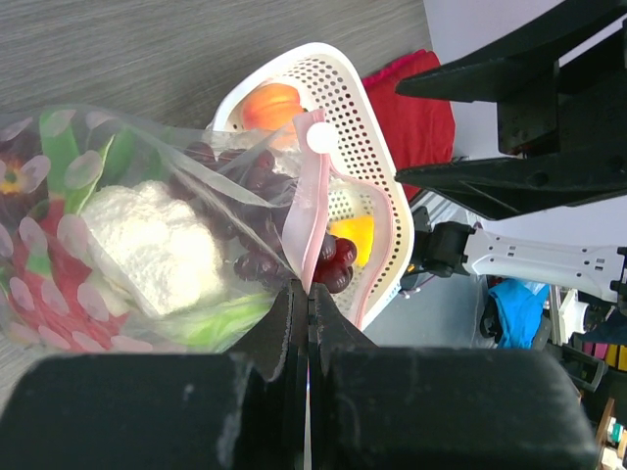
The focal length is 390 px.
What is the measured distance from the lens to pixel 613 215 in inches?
30.03

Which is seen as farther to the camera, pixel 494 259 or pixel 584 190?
pixel 494 259

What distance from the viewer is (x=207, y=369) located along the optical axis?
0.033 m

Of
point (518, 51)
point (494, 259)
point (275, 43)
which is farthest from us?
point (494, 259)

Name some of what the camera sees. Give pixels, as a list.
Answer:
- white slider (320,137)
- white bulb (148,245)

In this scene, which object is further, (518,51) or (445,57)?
(445,57)

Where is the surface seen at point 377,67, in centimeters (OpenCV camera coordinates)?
(10.6, -28.7, 64.5)

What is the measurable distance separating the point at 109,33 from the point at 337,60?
0.247m

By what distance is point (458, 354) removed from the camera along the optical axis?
0.112 ft

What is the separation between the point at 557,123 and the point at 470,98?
0.194ft

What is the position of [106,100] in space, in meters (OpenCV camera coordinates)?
(-0.207, -0.136, 0.379)

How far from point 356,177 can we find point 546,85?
35.8 cm

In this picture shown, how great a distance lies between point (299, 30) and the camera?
1.739 feet

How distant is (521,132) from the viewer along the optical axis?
0.245 meters

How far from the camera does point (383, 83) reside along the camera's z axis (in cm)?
61.9

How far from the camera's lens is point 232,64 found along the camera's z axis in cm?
46.7

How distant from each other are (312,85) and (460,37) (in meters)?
0.401

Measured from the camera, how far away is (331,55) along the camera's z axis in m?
0.456
